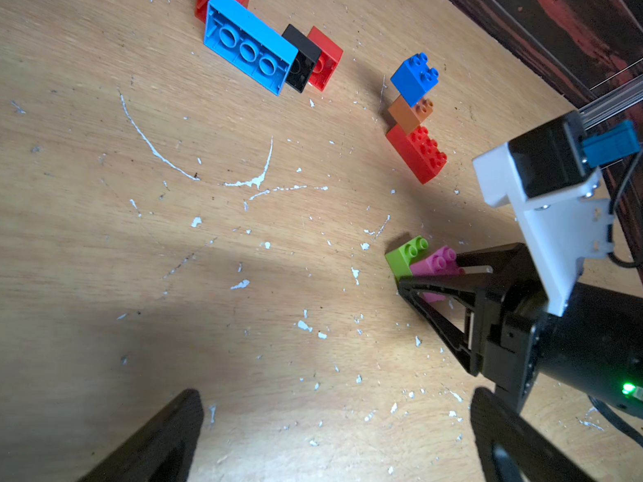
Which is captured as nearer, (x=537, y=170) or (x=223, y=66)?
(x=537, y=170)

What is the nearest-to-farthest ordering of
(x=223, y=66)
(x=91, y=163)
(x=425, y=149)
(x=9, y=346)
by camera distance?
1. (x=9, y=346)
2. (x=91, y=163)
3. (x=223, y=66)
4. (x=425, y=149)

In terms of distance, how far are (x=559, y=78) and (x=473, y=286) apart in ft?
2.471

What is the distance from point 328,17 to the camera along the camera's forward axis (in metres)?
0.303

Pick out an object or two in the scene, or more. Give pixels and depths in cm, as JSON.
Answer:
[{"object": "small red brick", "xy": [325, 59], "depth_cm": 24.2}, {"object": "orange brick", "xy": [410, 111], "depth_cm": 25.9}, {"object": "long light-blue brick", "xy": [251, 51], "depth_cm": 22.0}, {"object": "blue brick", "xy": [415, 77], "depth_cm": 24.0}, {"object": "long red brick", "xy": [416, 153], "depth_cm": 27.7}]

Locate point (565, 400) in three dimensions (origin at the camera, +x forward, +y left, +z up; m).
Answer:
(0.296, -0.272, -0.167)

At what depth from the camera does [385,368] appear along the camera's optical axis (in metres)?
0.206

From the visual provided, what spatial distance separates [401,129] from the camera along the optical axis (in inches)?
10.79

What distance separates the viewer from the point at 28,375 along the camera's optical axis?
0.123m

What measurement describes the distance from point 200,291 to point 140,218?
51 millimetres

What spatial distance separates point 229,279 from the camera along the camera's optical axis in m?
0.174

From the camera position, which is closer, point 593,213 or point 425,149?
point 593,213

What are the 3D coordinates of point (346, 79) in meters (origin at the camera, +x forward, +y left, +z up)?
(0.286, -0.026, 0.156)

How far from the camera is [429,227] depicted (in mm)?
276

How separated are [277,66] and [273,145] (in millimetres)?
59

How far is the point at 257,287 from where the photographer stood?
18.0 cm

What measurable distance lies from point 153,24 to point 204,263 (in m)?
0.168

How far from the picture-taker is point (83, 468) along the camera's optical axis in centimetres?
12.2
